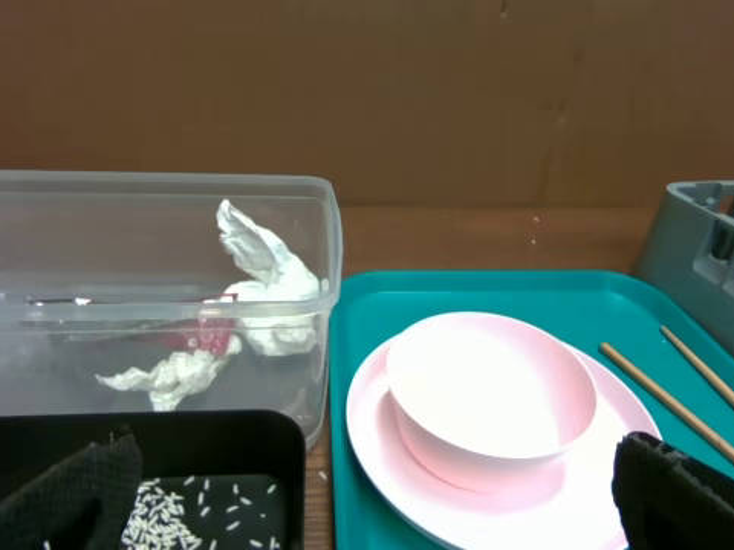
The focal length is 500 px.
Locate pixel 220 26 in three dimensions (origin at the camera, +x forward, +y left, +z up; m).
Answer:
(0.516, 0.151, 0.257)

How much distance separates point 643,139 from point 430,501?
1.846ft

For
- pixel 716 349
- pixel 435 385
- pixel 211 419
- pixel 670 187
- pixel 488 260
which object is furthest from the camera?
pixel 488 260

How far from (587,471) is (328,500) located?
15.0cm

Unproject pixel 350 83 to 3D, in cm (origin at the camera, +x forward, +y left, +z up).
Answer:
(55.4, 1.8, 21.3)

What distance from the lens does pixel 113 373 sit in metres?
0.298

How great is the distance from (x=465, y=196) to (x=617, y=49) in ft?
0.777

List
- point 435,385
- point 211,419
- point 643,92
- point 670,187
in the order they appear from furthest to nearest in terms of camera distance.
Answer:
1. point 643,92
2. point 670,187
3. point 435,385
4. point 211,419

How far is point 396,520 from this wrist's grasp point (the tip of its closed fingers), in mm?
189

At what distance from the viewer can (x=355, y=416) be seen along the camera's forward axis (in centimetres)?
29.5

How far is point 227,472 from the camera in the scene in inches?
10.83

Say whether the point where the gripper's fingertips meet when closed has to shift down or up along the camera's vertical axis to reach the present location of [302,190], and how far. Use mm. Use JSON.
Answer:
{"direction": "up", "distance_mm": 100}

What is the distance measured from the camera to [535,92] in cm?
57.4

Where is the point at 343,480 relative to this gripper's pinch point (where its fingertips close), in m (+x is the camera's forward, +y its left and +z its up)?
(0.172, 0.014, -0.077)

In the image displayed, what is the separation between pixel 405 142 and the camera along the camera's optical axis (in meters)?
0.592

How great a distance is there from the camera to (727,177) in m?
0.652

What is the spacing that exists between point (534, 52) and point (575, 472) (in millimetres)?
459

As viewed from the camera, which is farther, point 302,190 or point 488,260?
point 488,260

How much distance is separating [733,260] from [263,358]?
366 millimetres

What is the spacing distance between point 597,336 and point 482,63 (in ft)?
1.086

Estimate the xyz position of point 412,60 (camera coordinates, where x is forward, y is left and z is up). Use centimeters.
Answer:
(54.6, -5.0, 23.7)

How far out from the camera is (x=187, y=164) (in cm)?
58.8

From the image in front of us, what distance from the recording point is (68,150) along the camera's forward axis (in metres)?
0.572

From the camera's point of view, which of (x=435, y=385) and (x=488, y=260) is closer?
(x=435, y=385)

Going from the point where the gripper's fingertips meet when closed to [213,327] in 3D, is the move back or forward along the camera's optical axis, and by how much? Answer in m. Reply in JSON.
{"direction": "forward", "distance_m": 0.158}

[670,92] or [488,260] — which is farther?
[670,92]

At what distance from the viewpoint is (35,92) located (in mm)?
538
